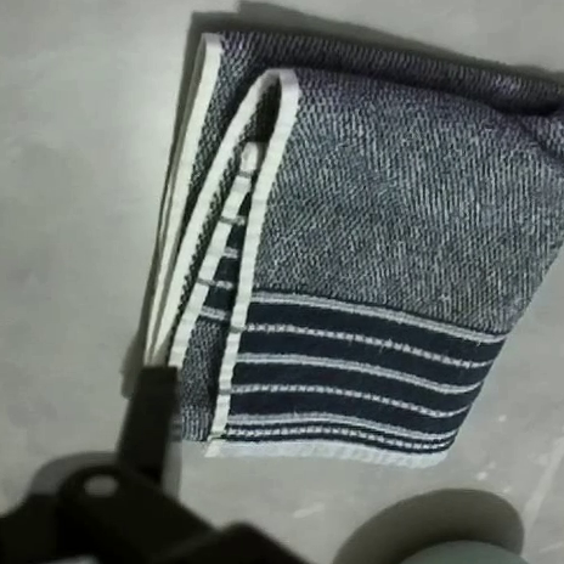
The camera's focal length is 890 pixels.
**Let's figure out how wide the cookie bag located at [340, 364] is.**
No cookie bag in view, so I can't say.

